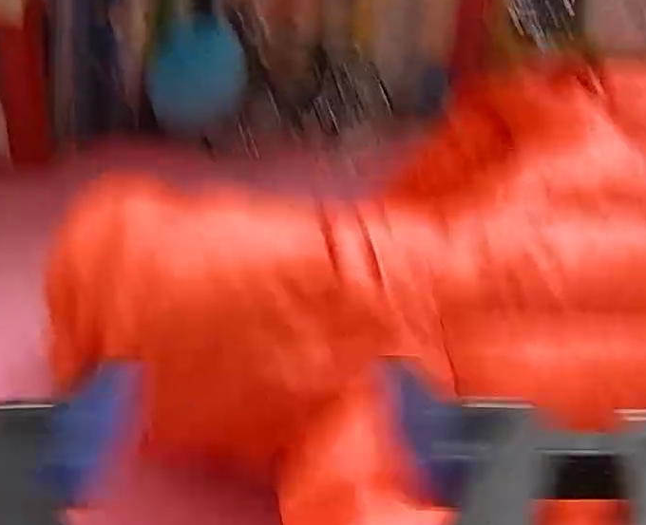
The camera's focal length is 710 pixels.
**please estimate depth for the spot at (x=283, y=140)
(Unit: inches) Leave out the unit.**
21.6

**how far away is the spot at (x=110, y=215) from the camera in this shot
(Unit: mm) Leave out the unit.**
265

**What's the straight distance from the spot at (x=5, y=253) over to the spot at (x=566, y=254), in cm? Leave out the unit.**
31.4

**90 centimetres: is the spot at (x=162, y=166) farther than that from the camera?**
No.

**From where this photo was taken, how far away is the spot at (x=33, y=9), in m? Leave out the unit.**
0.422

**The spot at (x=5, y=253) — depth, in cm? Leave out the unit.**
39.9

